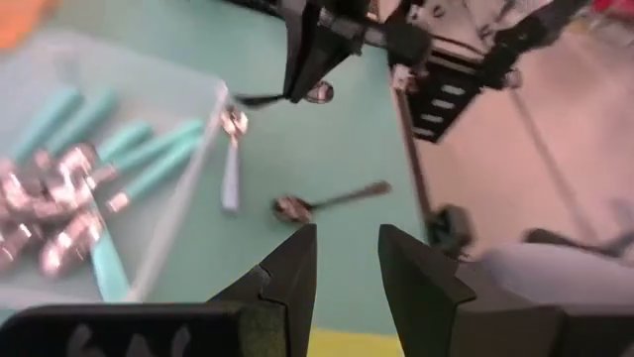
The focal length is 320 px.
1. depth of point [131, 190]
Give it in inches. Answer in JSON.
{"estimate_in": 12.5}
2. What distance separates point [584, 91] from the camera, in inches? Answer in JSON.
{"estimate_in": 108.0}
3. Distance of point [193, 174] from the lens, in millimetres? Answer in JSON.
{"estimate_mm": 350}
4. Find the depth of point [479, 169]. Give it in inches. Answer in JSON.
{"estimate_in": 67.3}
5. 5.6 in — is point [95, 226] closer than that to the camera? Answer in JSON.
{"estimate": false}
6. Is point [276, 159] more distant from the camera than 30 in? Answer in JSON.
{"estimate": false}
